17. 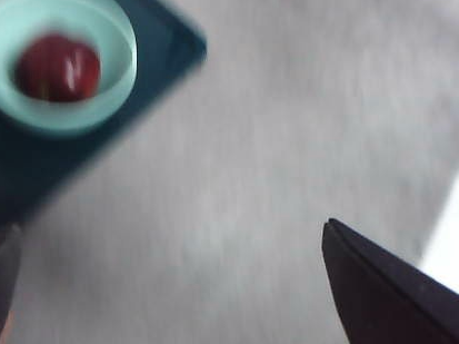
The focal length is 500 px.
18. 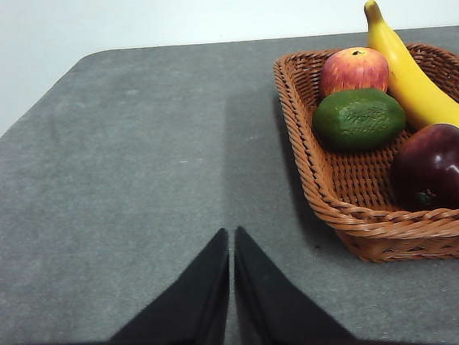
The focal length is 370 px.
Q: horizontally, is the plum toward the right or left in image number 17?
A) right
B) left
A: B) left
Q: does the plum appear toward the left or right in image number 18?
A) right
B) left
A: A) right
